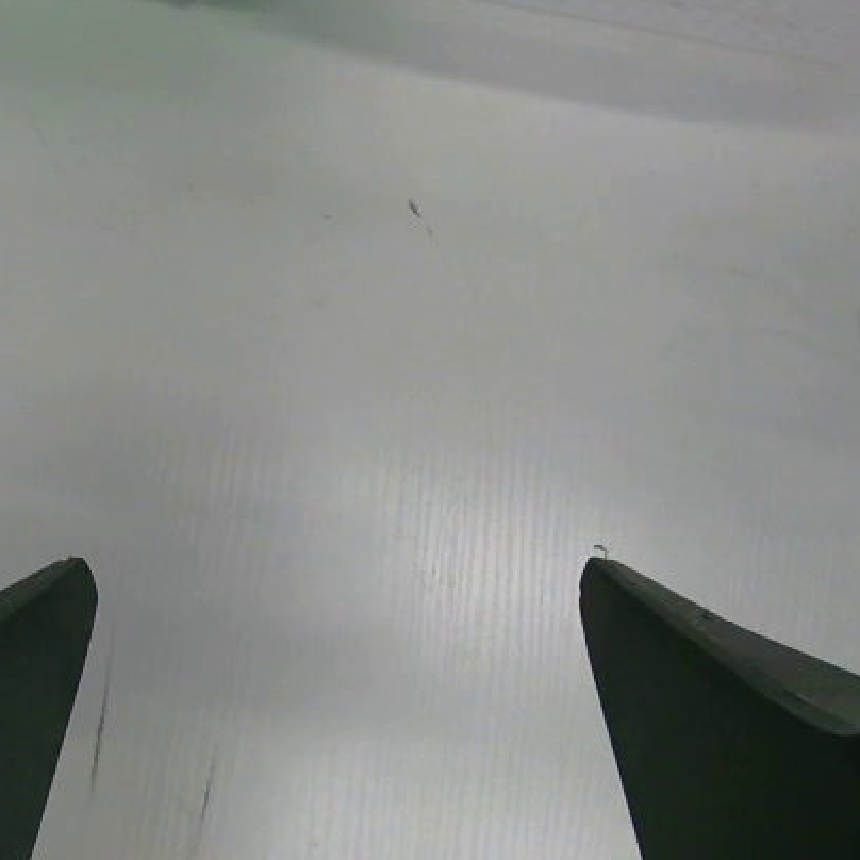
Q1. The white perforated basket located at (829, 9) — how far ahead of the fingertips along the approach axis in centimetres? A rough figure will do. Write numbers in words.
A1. twenty-seven centimetres

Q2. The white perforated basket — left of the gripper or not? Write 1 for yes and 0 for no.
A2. 0

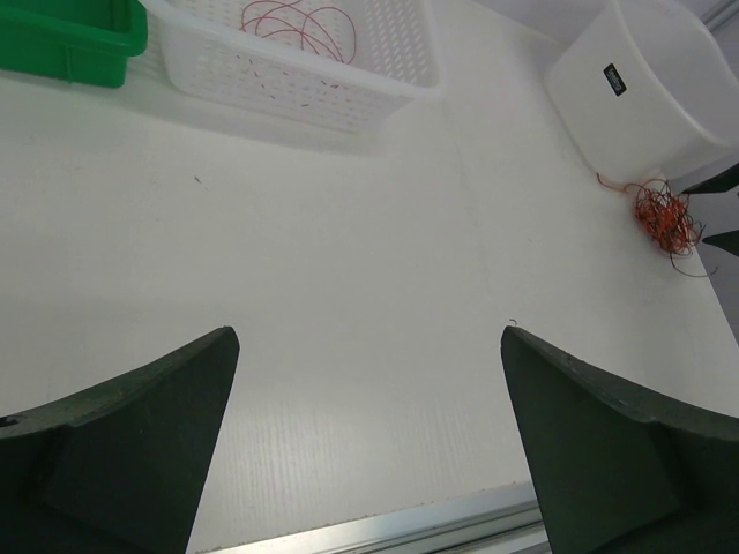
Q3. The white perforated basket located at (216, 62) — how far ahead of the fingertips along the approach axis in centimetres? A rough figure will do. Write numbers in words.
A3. twenty-seven centimetres

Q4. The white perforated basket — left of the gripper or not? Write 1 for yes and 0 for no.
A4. 1

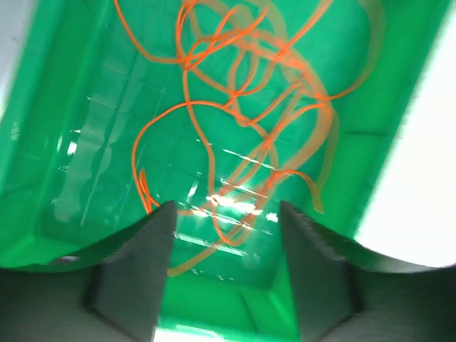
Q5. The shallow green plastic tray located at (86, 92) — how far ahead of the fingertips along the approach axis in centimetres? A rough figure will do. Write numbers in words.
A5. ten centimetres

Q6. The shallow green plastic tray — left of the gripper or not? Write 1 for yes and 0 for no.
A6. 1

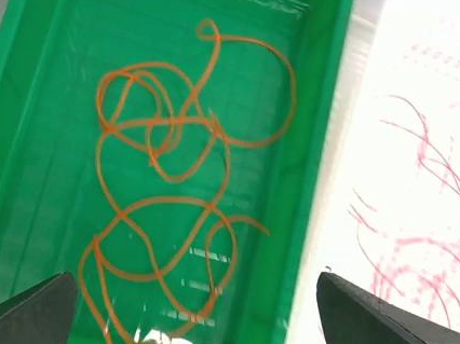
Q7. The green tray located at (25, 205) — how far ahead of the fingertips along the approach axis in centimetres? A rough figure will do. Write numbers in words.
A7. fifteen centimetres

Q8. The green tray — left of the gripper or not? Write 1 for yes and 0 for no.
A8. 1

